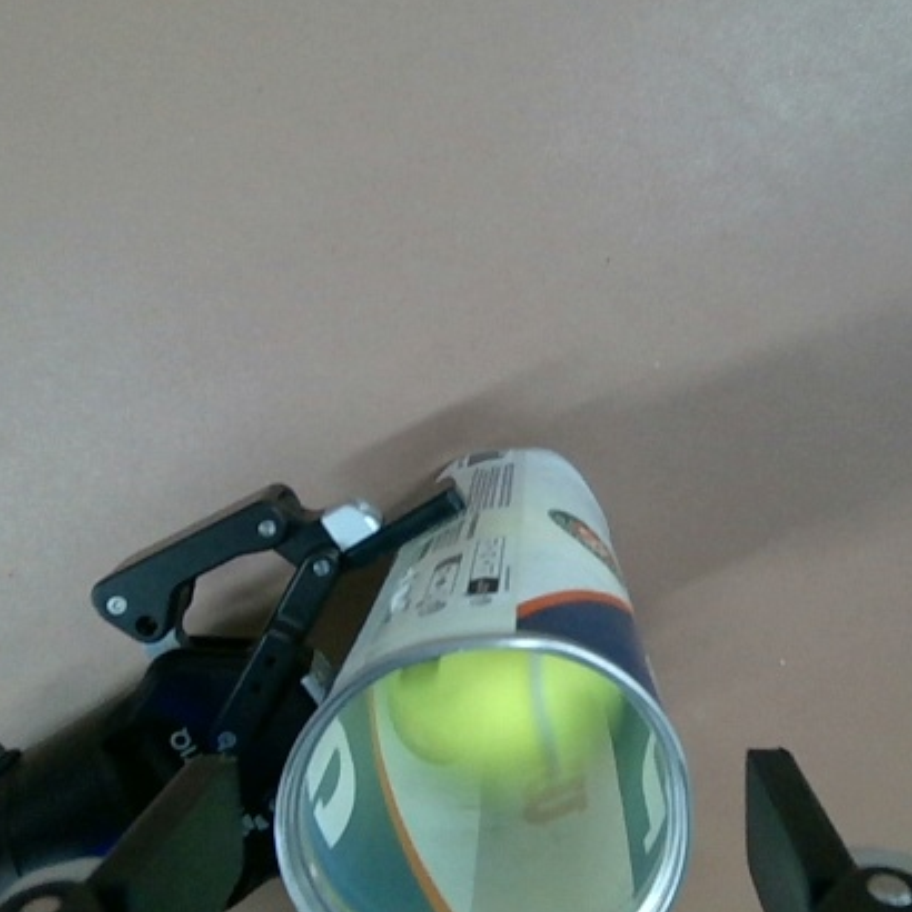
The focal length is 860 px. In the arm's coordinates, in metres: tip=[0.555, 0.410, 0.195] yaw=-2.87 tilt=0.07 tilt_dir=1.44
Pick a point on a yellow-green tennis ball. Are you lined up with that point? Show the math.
Yellow-green tennis ball: pixel (497, 715)
Going straight down, the gripper lands at: (532, 515)
Error right in the picture ~ -0.005 m
Error up in the picture ~ -0.023 m
Picture right, in the arm's axes = (cos(yaw), sin(yaw)) = (cos(-2.87), sin(-2.87)) = (-0.963, -0.268)
Picture up, in the arm's axes = (-sin(yaw), cos(yaw)) = (0.268, -0.963)
Move = error right * picture right + error up * picture up = -0.005 * (-0.963, -0.268) + (-0.023) * (0.268, -0.963) = (-0.001, 0.023) m
Target = tip + move = (0.555, 0.410) + (-0.001, 0.023) = (0.554, 0.433) m
Length of the move = sqrt((-0.001)**2 + 0.023**2) = 0.023 m
Lined up (within 0.02 m)? 0.023 >= 0.02, so no
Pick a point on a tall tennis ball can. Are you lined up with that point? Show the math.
Tall tennis ball can: pixel (483, 792)
Going straight down, the gripper lands at: (532, 515)
Error right in the picture ~ -0.009 m
Error up in the picture ~ -0.038 m
Picture right, in the arm's axes = (cos(yaw), sin(yaw)) = (cos(-2.87), sin(-2.87)) = (-0.963, -0.268)
Picture up, in the arm's axes = (-sin(yaw), cos(yaw)) = (0.268, -0.963)
Move = error right * picture right + error up * picture up = -0.009 * (-0.963, -0.268) + (-0.038) * (0.268, -0.963) = (-0.002, 0.039) m
Target = tip + move = (0.555, 0.410) + (-0.002, 0.039) = (0.553, 0.449) m
Length of the move = sqrt((-0.002)**2 + 0.039**2) = 0.039 m
Lined up (within 0.02 m)? 0.039 >= 0.02, so no
